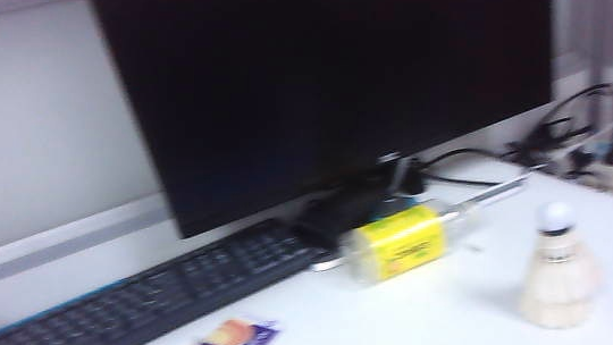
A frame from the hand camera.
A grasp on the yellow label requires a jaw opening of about 8 cm.
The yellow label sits 56 cm from the camera.
